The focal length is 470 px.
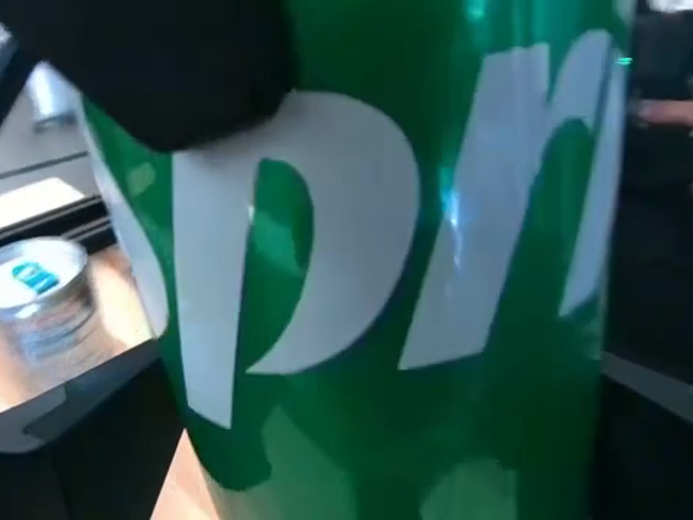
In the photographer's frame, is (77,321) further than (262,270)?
Yes

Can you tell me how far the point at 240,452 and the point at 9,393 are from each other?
326 millimetres

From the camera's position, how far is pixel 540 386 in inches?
2.42

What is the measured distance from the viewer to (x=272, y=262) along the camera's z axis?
5.3 centimetres

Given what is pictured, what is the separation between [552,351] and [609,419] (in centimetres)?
2.6

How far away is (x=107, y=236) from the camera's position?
44.5 cm

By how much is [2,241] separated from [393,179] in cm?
49.4

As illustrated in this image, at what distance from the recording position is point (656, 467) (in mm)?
71

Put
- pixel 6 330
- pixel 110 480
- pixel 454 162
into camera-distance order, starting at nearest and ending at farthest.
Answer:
pixel 454 162, pixel 110 480, pixel 6 330

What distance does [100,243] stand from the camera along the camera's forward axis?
440mm

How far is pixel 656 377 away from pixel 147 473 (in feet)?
0.291

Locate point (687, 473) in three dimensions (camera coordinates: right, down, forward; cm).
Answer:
(4.7, 3.0, 6.7)

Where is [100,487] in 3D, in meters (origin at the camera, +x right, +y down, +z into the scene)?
(-0.036, 0.033, 0.066)

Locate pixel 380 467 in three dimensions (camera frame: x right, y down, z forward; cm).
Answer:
(0.4, 2.7, 6.1)

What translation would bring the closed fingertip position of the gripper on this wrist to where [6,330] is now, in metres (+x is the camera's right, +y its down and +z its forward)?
(-0.155, 0.011, 0.087)

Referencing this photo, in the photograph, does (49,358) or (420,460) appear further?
(49,358)

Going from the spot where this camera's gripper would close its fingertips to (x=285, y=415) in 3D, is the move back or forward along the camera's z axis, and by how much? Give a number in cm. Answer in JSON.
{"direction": "back", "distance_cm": 4.9}

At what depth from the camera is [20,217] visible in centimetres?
46.0

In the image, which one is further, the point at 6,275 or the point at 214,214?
the point at 6,275

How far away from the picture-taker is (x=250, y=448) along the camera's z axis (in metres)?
0.065

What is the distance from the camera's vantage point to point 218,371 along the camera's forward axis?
0.204 ft

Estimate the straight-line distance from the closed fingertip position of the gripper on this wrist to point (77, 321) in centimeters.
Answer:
17.1

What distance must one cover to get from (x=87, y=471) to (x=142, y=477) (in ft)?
0.057

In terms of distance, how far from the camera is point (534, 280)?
0.183 feet

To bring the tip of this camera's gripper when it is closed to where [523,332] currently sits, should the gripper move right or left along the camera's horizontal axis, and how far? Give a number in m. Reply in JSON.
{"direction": "right", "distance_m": 0.018}

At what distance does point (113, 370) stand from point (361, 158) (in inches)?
2.33

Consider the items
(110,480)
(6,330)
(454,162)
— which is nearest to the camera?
(454,162)
